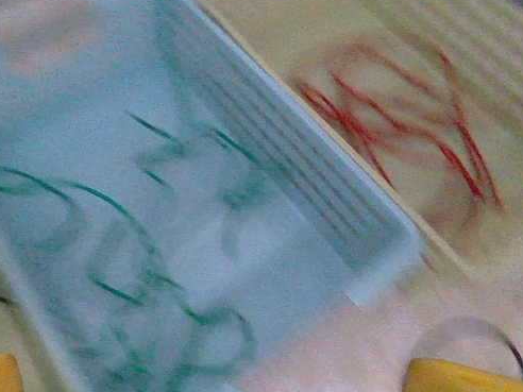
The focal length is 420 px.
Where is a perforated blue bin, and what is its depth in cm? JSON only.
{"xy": [173, 217], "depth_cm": 33.3}
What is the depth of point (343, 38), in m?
0.42
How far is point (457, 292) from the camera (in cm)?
31.8
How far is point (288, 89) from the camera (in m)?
0.29
